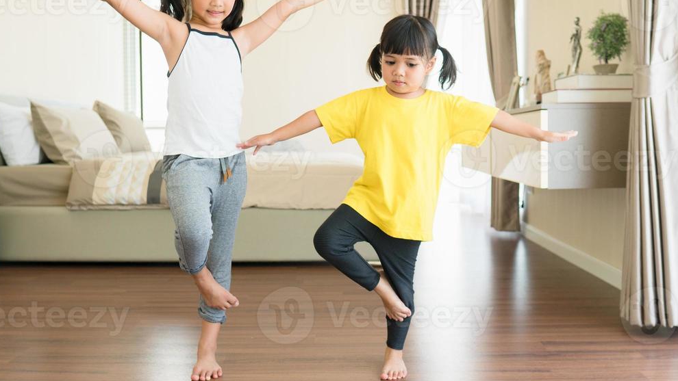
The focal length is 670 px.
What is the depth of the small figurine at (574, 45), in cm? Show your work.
Edge pixels: (578, 16), (573, 74)
Physical size ≈ 28.8 cm
Size in pixels = √((578 - 573)² + (74 - 16)²) = 58 px
Depth = focal length × physical size / size in pixels = 670 × 28.8 / 58 = 332.7 cm
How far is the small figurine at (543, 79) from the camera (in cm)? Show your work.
Edge pixels: (539, 49), (539, 103)
Physical size ≈ 30.3 cm
Size in pixels = 103 - 49 = 54 px
Depth = focal length × physical size / size in pixels = 670 × 30.3 / 54 = 375.9 cm
